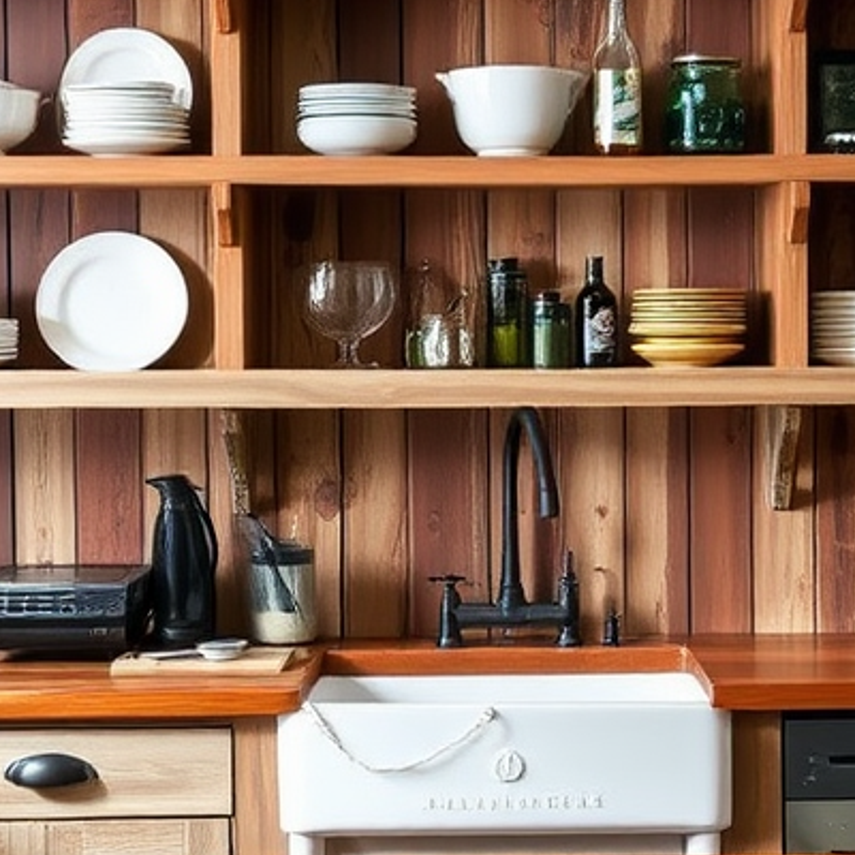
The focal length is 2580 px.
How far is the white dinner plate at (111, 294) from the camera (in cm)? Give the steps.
Edges: (35, 302), (189, 302)
Real size ≈ 27.4 cm
Apparent size = 189 − 35 = 154 px
Distance from the camera = focal length × real size / apparent size = 2580 × 27.4 / 154 = 459.0 cm
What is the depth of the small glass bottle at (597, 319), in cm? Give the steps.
Edges: (593, 255), (599, 368)
Real size ≈ 19.7 cm
Apparent size = √((599 − 593)² + (368 − 255)²) = 113 px
Distance from the camera = focal length × real size / apparent size = 2580 × 19.7 / 113 = 449.8 cm
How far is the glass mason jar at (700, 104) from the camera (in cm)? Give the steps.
Edges: (700, 54), (700, 154)
Real size ≈ 17.2 cm
Apparent size = 154 − 54 = 100 px
Distance from the camera = focal length × real size / apparent size = 2580 × 17.2 / 100 = 443.8 cm
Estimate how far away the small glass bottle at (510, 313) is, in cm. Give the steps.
Edges: (507, 257), (509, 368)
Real size ≈ 19.6 cm
Apparent size = √((509 − 507)² + (368 − 257)²) = 111 px
Distance from the camera = focal length × real size / apparent size = 2580 × 19.6 / 111 = 455.6 cm
